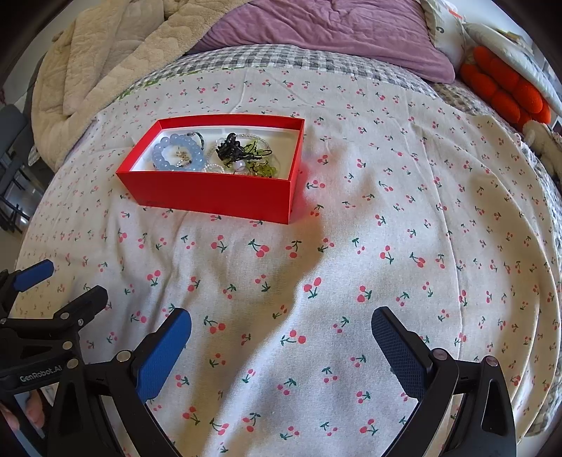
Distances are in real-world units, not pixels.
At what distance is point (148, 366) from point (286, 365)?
0.345 feet

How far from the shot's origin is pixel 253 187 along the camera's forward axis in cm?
15.9

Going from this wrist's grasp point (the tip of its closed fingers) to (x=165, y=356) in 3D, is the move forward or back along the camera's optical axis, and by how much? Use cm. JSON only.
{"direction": "back", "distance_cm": 5.4}

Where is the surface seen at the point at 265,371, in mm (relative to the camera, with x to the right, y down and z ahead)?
(-12, 89, 139)

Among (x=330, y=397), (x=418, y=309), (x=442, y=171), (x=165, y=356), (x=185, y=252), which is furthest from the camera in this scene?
(x=442, y=171)

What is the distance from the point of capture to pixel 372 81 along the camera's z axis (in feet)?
0.884

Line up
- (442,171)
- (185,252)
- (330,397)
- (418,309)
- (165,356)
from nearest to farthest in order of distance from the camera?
(165,356) → (330,397) → (418,309) → (185,252) → (442,171)

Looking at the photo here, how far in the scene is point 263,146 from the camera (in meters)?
0.196

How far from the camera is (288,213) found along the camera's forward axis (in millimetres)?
182

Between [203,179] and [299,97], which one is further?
[299,97]

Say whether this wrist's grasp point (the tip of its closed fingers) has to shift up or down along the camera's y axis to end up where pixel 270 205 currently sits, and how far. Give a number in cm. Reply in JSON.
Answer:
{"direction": "up", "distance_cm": 7.1}

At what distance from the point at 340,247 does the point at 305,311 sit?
0.057 metres

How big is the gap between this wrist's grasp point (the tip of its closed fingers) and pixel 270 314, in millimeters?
32

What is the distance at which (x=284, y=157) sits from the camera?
0.186 metres

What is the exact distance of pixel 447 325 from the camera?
14.3 cm

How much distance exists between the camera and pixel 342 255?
0.163 m

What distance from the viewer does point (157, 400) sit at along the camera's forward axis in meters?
0.124

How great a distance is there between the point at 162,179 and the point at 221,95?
0.789 ft

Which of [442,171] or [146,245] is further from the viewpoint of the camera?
[442,171]

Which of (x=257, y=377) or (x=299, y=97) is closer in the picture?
(x=257, y=377)

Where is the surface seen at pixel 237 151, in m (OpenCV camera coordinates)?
(-0.039, -0.087, 0.180)

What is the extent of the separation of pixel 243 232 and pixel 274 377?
12.3 centimetres

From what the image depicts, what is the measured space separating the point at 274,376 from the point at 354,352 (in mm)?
62

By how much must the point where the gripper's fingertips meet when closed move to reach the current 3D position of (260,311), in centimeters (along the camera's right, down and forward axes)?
(-1.7, 1.2, 3.2)

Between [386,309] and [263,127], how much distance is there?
0.653ft

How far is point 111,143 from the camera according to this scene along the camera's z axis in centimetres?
25.7

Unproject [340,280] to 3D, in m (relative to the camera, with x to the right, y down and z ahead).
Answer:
(0.047, 0.026, 0.167)
